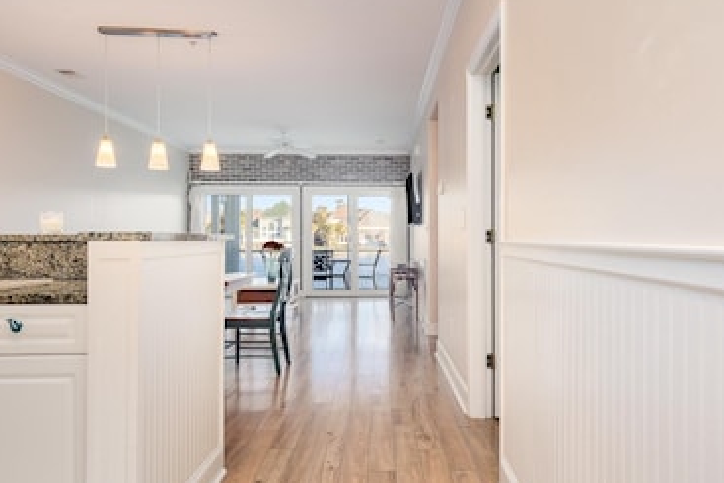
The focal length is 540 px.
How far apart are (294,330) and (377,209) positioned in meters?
3.48

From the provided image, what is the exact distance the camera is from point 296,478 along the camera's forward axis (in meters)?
2.38

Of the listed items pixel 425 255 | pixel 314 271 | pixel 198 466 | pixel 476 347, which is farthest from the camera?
pixel 314 271

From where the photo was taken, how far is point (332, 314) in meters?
7.30

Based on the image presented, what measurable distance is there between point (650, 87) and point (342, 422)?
2.53 metres

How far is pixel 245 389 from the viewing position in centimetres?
378

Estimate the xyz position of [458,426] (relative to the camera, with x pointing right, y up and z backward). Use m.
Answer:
(0.54, -1.01, -2.94)

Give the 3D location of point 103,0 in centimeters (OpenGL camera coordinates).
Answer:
(-164, 155, -363)

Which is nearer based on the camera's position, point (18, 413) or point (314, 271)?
point (18, 413)

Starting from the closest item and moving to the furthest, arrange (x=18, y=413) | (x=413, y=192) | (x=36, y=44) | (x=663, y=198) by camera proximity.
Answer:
1. (x=663, y=198)
2. (x=18, y=413)
3. (x=36, y=44)
4. (x=413, y=192)

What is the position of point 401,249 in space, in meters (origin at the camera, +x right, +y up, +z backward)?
(0.70, -0.13, -9.00)

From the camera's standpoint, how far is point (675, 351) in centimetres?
88

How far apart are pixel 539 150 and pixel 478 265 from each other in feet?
4.65

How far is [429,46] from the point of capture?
4.26 metres

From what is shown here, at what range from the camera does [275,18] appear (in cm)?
384

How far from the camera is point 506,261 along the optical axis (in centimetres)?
208

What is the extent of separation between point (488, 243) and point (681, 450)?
2248 millimetres

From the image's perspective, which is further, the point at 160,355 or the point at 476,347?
the point at 476,347

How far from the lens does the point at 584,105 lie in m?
1.32

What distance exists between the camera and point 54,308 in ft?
5.64

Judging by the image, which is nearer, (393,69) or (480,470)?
(480,470)

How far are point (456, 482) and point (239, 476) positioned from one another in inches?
37.0

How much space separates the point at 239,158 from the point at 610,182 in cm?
847
